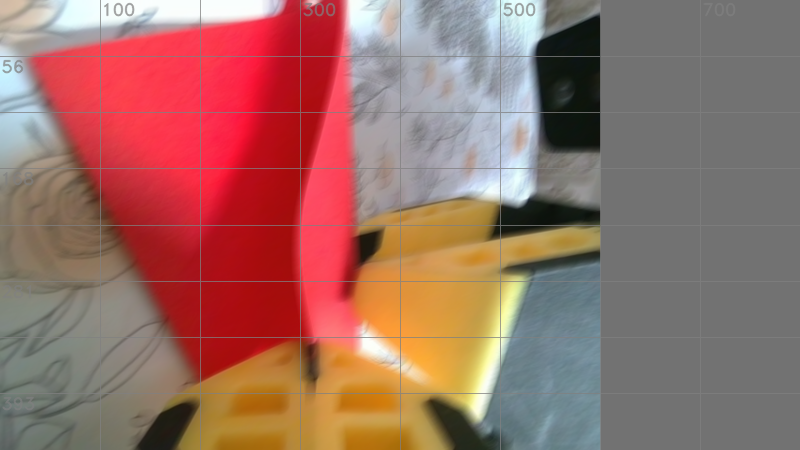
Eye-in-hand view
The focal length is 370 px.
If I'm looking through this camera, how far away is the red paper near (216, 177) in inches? 3.3
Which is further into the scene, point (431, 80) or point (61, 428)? point (431, 80)
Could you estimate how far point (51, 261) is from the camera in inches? 2.5
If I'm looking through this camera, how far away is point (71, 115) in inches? 2.5
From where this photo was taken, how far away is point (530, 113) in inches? 17.2
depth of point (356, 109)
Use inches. 5.4
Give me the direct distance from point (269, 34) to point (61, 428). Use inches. 3.7
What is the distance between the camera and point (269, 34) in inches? 3.4
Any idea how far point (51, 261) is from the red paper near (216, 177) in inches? 1.4
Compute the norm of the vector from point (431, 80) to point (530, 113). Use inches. 12.8
